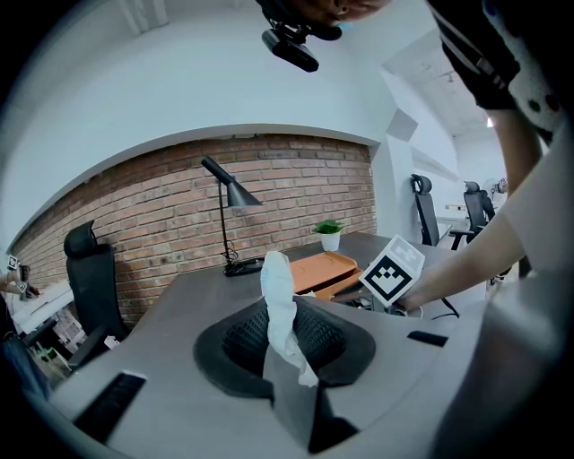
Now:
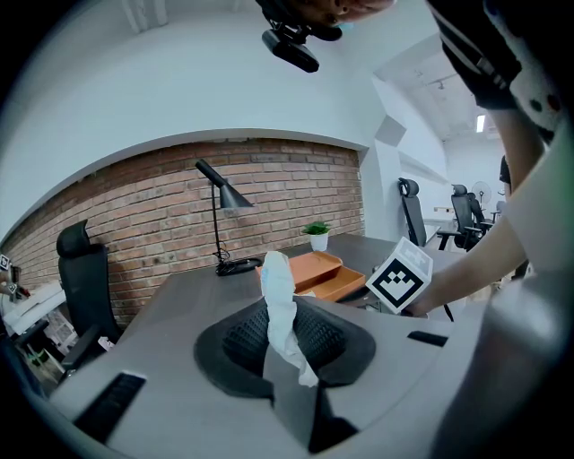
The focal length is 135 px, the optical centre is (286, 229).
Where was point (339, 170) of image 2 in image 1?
[350, 166]
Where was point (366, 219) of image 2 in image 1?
[378, 217]
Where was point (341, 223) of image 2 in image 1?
[352, 221]
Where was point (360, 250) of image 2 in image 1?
[372, 249]
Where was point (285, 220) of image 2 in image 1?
[295, 218]
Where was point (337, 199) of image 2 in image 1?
[348, 196]
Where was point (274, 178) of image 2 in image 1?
[283, 175]
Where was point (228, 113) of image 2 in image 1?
[234, 109]
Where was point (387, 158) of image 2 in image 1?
[400, 153]
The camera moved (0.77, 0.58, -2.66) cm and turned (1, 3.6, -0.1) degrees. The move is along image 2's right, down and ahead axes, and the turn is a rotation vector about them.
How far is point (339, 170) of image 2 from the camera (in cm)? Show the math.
Match in image 1: (350, 166)
Lens distortion: too large to triangulate
Depth by eye ≈ 97.1 cm
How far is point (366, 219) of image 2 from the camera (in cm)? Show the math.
Match in image 1: (378, 217)
Lens distortion: too large to triangulate
Depth by eye ≈ 110.2 cm
